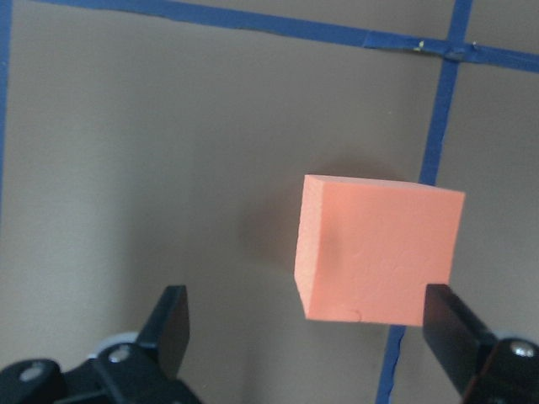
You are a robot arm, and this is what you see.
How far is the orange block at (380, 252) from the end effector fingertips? Measured at the fingertips, my distance to the orange block at (380, 252) is 3.8 cm.
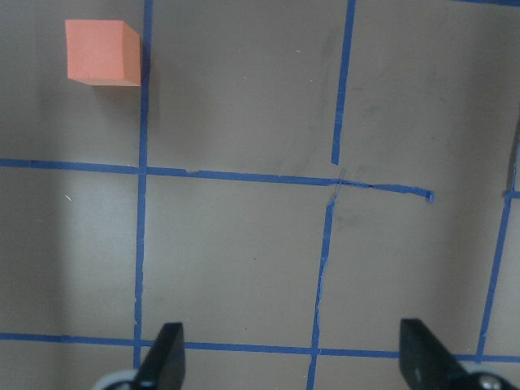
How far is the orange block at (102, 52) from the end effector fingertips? Measured at the fingertips, my distance to the orange block at (102, 52) is 36.8 cm.
